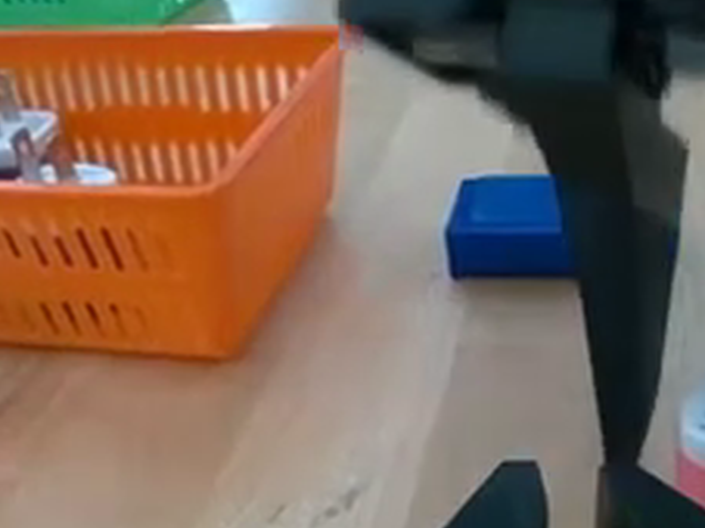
> Which object, point (x=72, y=464) or point (x=588, y=327), has more distance to the camera?
Between point (x=588, y=327) and point (x=72, y=464), the one that lies farther from the camera is point (x=72, y=464).
> Tell which is farther away: point (x=600, y=281) or point (x=215, y=420).
Checking point (x=600, y=281) against point (x=215, y=420), the farther from the camera turns out to be point (x=215, y=420).
> how far is point (x=72, y=464) from point (x=535, y=287) in real life
Give it in cm.
distance from point (x=535, y=287) to point (x=72, y=464) is roughly 12.9 cm
